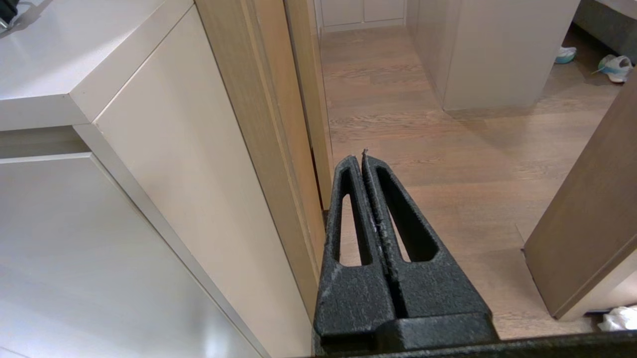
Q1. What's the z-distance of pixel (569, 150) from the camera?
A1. 1.26 meters

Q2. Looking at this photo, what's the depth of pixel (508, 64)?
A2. 1.23 meters

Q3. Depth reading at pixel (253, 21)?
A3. 0.24 meters

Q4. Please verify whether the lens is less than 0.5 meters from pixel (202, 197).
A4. Yes

